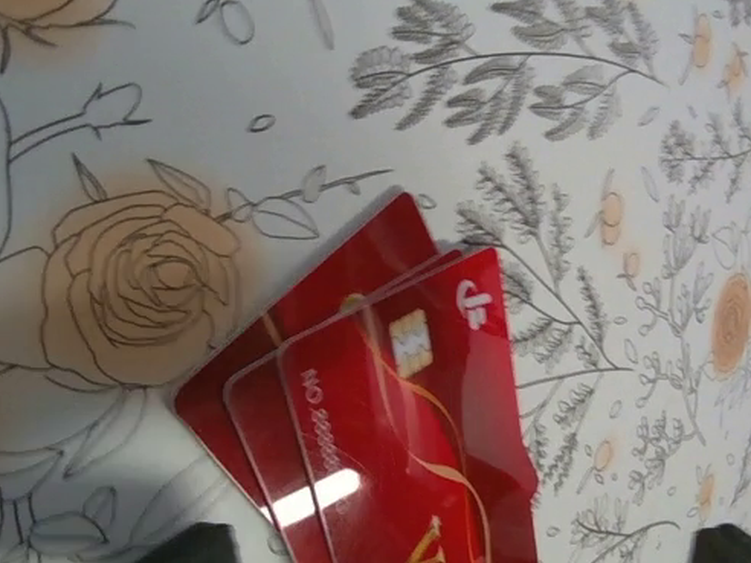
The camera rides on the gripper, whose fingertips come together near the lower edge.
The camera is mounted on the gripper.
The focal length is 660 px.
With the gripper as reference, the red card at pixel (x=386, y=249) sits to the left.
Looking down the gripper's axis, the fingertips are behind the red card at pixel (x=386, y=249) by 3.8 cm.
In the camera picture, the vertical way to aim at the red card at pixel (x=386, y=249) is up.
